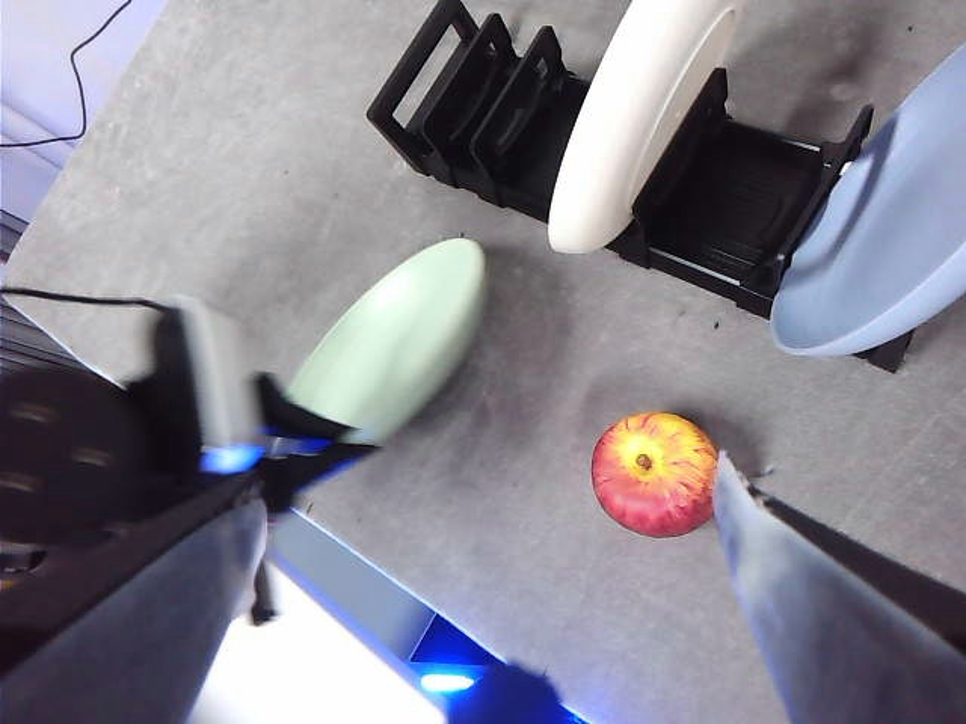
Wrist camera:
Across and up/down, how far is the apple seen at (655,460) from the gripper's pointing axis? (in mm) Move the gripper 90 mm to the right and 116 mm down.
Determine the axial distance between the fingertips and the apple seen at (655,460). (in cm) Around 21.6 cm to go.
